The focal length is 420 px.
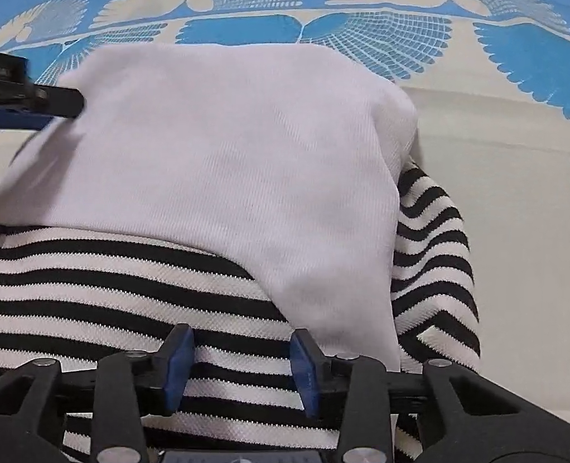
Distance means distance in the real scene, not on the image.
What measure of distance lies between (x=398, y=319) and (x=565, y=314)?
0.375 ft

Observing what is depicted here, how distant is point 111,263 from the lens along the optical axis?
0.16 metres

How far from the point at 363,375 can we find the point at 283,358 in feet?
0.25

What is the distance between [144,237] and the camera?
0.561ft

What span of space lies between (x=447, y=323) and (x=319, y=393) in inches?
3.66

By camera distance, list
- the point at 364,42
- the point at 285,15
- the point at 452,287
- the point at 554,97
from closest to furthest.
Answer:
the point at 452,287 → the point at 554,97 → the point at 364,42 → the point at 285,15

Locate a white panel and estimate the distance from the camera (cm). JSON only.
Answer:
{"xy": [223, 160], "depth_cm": 18.7}

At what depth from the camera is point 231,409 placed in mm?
147

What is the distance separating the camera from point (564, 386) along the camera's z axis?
0.564ft

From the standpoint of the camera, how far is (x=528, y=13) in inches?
13.79

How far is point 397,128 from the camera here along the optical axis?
0.19 metres

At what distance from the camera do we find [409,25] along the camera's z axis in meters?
0.35

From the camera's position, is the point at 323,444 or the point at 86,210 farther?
the point at 86,210

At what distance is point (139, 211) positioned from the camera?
177 mm

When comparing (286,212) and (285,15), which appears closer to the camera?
(286,212)

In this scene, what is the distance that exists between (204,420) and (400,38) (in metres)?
0.34

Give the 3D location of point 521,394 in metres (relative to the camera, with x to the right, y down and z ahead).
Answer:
(0.121, 0.080, 0.175)

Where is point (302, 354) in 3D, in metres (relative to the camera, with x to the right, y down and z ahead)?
(0.005, 0.035, 0.115)
